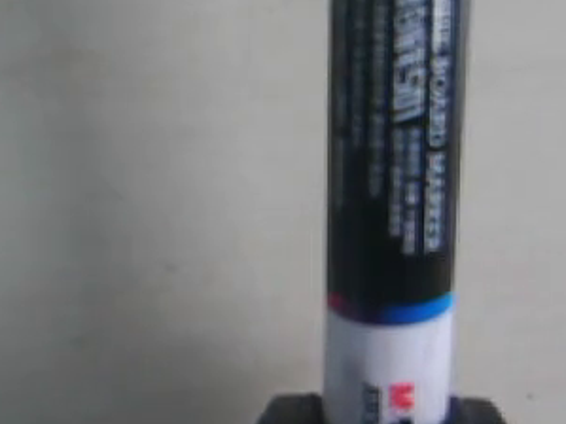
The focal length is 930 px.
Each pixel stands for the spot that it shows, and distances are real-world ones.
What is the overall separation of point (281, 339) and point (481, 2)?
0.055m

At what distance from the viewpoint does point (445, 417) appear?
105 mm

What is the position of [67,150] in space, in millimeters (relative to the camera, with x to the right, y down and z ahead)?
(-29, -8, 129)

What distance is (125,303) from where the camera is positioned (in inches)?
5.28

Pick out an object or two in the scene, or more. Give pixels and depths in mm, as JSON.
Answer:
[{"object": "marker", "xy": [389, 186], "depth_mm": 91}]

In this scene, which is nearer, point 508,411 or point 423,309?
point 423,309

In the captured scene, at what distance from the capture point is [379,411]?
9.8cm

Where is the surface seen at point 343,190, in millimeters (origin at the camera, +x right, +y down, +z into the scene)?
(6, -2, 93)

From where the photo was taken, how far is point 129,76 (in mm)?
126

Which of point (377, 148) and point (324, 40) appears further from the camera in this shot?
point (324, 40)

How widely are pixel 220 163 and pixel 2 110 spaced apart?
0.094 feet

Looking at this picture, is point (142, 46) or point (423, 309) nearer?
point (423, 309)

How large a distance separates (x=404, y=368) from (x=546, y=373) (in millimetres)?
47

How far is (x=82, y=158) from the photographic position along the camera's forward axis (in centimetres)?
12.9

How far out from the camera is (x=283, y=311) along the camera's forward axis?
13.4cm

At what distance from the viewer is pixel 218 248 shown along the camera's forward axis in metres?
0.132

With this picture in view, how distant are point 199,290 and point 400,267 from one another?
0.047 metres

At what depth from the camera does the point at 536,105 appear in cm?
12.5
